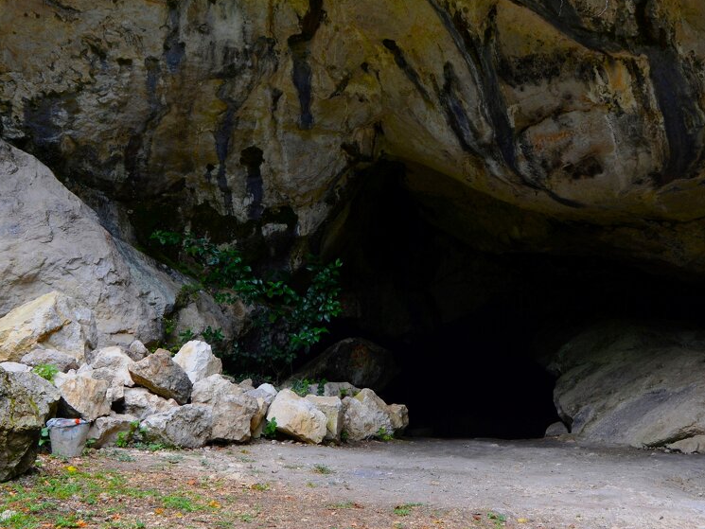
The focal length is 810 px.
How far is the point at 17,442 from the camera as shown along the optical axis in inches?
183

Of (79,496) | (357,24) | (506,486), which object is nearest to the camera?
(79,496)

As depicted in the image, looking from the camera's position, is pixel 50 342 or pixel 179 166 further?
pixel 179 166

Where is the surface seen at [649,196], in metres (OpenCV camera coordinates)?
(3.12, -0.71, 8.71)

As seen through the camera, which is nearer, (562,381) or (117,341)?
(117,341)

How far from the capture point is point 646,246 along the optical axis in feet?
33.3

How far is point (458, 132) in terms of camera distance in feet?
28.6

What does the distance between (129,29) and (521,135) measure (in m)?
4.02

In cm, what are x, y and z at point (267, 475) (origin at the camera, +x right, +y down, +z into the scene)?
(-59, 146, 557)

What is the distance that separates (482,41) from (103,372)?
4.56 meters

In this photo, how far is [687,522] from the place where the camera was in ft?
15.5

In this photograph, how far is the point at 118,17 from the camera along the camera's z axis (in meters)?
7.85

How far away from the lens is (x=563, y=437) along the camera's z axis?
9059mm

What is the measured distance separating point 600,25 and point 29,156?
5420 millimetres

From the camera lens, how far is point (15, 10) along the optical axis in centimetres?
755

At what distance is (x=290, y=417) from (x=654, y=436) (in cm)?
364

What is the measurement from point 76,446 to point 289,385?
11.5ft

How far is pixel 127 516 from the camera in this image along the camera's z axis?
14.0 ft

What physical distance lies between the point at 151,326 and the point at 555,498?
425 cm

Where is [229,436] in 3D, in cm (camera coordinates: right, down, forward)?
(-100, 139, 651)

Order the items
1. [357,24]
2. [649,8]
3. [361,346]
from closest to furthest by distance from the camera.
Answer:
[649,8]
[357,24]
[361,346]

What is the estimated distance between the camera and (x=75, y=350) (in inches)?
257
